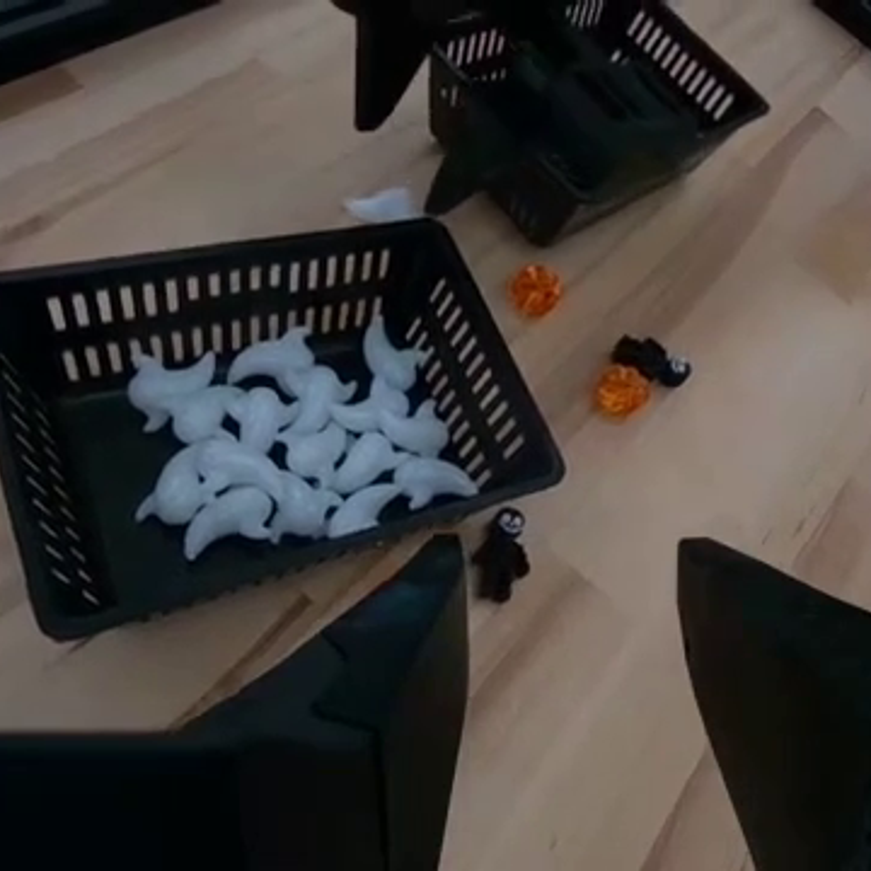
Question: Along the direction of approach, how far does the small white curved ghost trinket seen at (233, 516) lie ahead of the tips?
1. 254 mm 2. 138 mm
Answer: 2.

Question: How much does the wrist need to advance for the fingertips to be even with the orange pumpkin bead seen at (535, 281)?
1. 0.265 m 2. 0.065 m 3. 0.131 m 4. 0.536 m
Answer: 1.

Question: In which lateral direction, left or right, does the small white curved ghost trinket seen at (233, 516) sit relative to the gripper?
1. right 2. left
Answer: 2.

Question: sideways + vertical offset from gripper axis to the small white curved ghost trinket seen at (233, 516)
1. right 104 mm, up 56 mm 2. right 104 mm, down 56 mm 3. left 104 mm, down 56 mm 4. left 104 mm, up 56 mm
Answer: 3.

